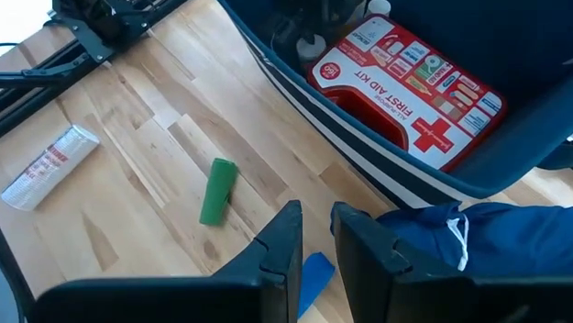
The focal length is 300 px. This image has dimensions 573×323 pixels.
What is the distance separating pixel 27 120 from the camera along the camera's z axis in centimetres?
58.2

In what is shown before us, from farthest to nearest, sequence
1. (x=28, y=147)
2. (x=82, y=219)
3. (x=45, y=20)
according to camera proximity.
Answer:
1. (x=45, y=20)
2. (x=28, y=147)
3. (x=82, y=219)

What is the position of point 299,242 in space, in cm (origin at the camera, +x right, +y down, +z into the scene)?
(0.4, 2.3, 8.3)

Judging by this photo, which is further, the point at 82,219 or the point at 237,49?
the point at 237,49

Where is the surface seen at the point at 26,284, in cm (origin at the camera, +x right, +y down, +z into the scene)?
(-41.0, 19.5, 47.6)

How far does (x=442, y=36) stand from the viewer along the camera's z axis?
16.86 inches

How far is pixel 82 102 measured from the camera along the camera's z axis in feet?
1.899

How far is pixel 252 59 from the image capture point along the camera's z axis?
561 millimetres

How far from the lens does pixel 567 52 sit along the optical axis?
1.038 feet

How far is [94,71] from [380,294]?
703 millimetres

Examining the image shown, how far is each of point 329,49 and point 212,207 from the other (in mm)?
294

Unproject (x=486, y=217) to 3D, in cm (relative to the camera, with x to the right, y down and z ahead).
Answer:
(24.4, 6.8, 35.5)

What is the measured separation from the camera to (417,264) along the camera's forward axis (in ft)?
0.199

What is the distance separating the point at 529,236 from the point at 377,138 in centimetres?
26.7

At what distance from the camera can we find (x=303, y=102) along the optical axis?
0.315 metres

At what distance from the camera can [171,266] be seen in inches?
17.93

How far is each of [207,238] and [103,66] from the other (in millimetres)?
418

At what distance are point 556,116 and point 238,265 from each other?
28.2cm

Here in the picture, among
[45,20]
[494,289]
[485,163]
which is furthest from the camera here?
[45,20]

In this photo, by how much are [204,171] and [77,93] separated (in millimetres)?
324

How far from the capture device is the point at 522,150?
0.215m

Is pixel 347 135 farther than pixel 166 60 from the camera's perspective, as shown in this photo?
No

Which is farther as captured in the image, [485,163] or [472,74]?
[472,74]
